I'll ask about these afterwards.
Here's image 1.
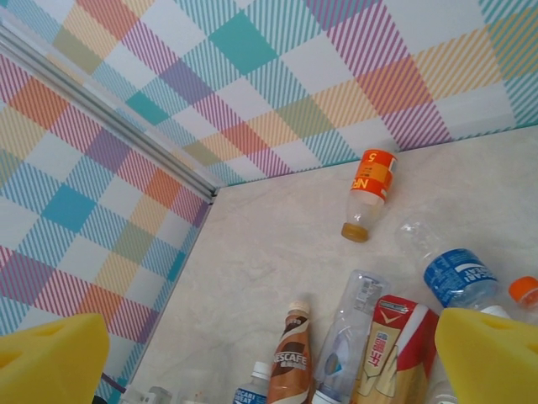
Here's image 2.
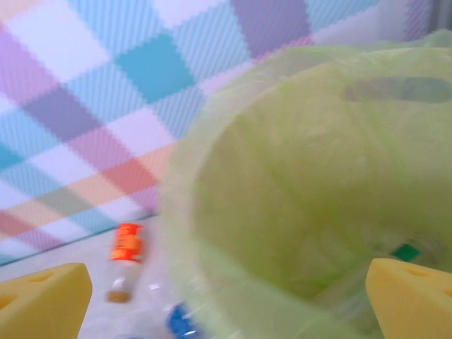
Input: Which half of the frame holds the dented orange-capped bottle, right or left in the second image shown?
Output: left
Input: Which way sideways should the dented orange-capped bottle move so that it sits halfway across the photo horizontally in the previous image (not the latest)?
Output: left
